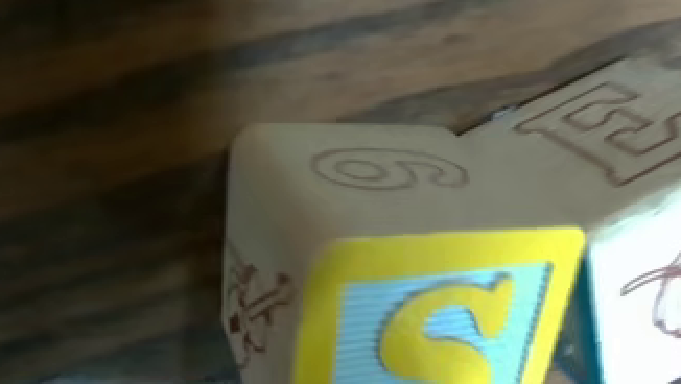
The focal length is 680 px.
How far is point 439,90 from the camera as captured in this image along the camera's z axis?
0.089 metres

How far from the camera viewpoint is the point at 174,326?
0.091m

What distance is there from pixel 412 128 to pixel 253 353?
36mm

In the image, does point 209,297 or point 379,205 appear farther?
point 209,297

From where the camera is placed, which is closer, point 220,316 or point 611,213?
point 611,213

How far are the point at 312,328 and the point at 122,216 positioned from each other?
0.033 m

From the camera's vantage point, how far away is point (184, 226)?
0.085m

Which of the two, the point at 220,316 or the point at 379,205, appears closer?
the point at 379,205

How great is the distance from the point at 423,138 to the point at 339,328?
0.033 metres

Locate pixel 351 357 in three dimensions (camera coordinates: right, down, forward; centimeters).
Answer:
(0.1, 1.6, 6.3)

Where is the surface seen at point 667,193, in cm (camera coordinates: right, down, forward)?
(3.4, 0.0, 7.0)

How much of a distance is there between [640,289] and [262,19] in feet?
0.170

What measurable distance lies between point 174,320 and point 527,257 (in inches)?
1.92

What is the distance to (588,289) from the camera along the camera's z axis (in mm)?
71

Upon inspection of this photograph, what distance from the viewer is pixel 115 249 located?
84 millimetres

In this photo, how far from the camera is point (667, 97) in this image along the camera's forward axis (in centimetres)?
8.5

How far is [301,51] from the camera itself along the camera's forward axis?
0.081 m

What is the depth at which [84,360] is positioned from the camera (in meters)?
0.088

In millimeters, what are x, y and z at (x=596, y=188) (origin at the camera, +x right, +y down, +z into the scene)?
(28, 0, 73)

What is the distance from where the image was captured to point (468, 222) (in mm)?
64
